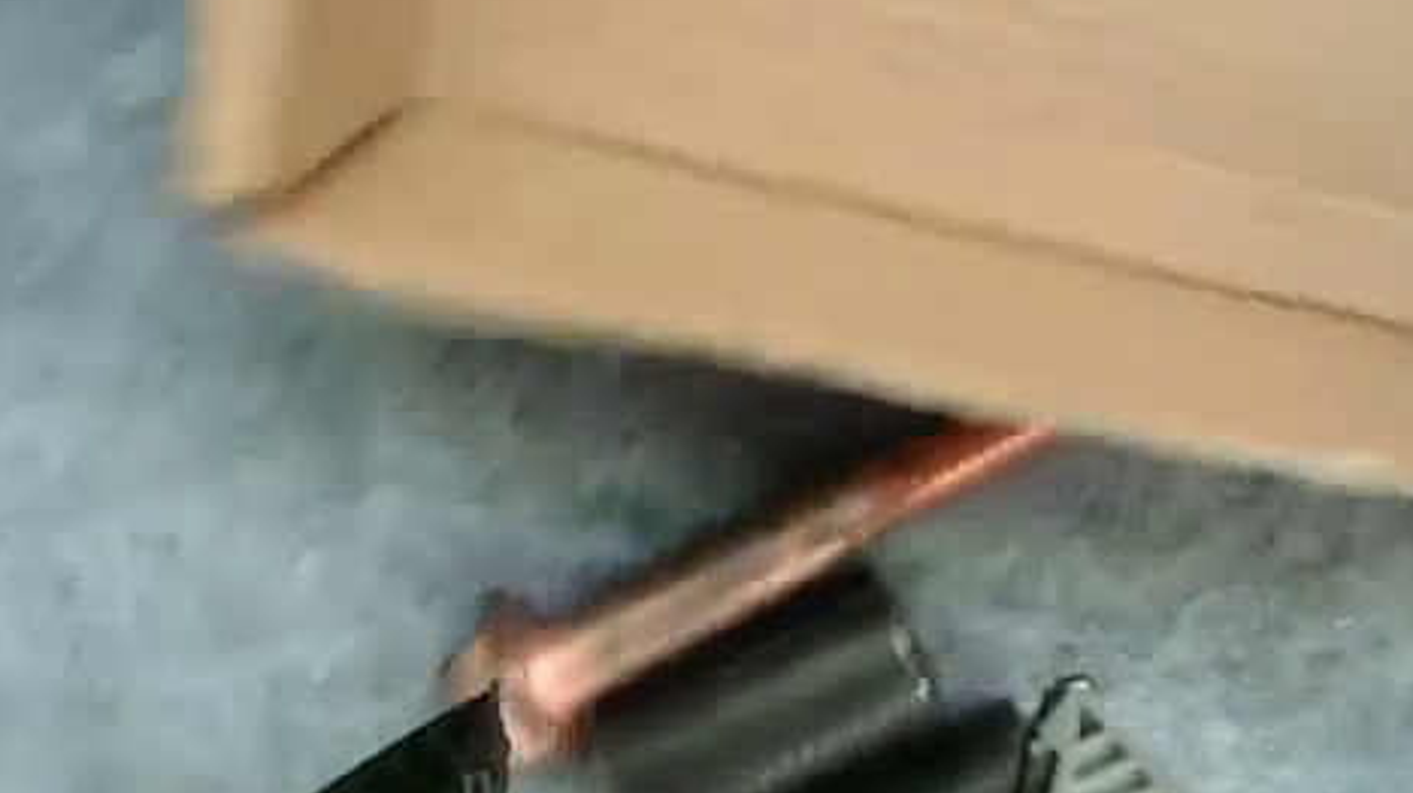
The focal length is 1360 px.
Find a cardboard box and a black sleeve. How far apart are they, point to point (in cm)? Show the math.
Cardboard box: at (875, 143), depth ≈ 12.9 cm
Black sleeve: at (770, 697), depth ≈ 14.1 cm
Difference in the image plane ≈ 5.4 cm
Depth difference = 14.1 - 12.9 = 1.2 cm
Distance = sqrt(difference in the image plane^2 + depth difference^2) = sqrt(5.4^2 + 1.2^2) = 5.5 cm
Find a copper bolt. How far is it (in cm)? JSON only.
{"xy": [739, 567], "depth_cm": 14.2}
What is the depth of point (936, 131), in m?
0.128
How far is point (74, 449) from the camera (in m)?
0.146
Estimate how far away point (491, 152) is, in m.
0.117
